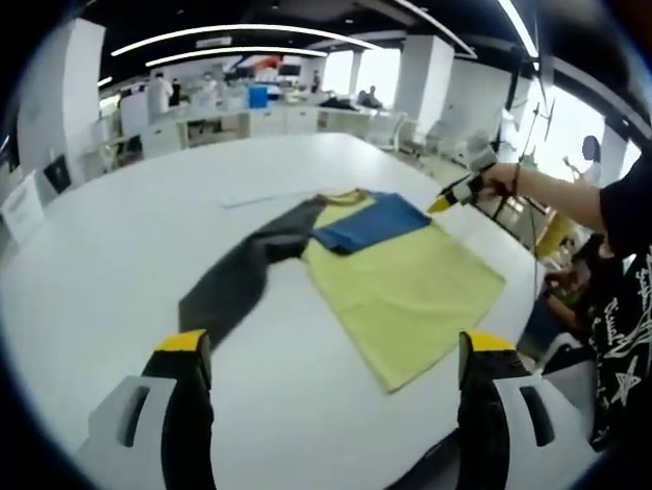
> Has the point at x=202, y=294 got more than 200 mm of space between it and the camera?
yes
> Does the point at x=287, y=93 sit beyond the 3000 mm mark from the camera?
yes
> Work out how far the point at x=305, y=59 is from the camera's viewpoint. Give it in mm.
5147 mm
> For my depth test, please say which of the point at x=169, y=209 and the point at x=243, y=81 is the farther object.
the point at x=243, y=81
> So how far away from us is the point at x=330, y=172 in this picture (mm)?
663 mm
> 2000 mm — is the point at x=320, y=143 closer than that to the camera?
yes
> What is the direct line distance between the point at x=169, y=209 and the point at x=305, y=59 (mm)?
7428 mm
